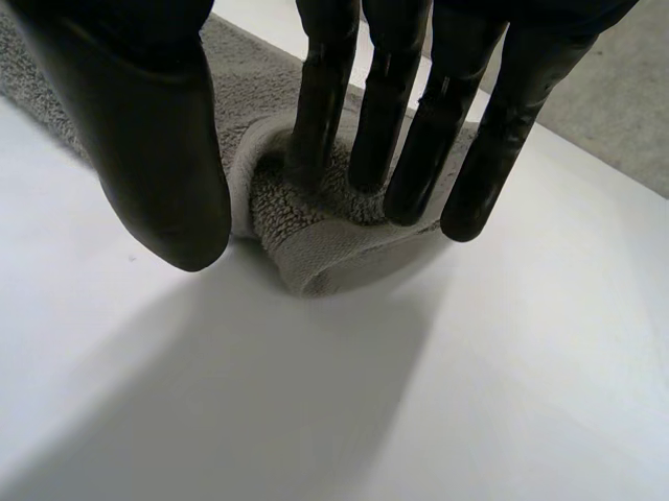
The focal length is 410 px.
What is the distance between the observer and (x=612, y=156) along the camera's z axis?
0.593 meters

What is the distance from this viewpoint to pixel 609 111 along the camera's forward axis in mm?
569

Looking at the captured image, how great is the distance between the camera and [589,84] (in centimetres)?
56.3

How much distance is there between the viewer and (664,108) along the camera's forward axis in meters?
0.542

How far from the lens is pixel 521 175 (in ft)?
1.457

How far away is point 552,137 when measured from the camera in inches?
22.22

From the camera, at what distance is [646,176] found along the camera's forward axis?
1.928 feet
